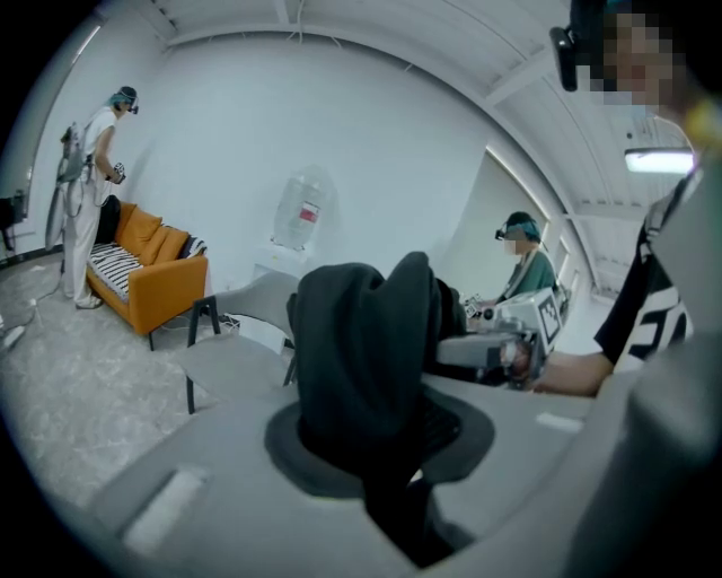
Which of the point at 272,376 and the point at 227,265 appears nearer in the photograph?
the point at 272,376

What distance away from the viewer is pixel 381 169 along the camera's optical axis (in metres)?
1.097

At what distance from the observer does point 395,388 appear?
0.073 meters

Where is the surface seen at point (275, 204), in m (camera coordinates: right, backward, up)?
(-0.647, -1.065, 0.596)

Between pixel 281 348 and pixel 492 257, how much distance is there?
2110 millimetres

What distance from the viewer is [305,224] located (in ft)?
3.082

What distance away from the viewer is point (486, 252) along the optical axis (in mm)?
1458

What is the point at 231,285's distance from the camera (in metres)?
1.171

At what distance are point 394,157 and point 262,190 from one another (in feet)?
3.274

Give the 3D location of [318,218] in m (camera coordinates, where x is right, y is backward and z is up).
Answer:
(-0.340, -1.143, 0.498)

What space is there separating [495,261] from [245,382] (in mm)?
2151

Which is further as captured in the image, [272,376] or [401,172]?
[401,172]

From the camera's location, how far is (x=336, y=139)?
0.988 meters

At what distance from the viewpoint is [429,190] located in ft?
3.891

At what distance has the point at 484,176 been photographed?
1.236 metres

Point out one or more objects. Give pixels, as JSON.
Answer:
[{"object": "orange sofa", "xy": [146, 268]}]

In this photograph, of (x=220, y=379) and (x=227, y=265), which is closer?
(x=220, y=379)

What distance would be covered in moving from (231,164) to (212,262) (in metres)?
0.786
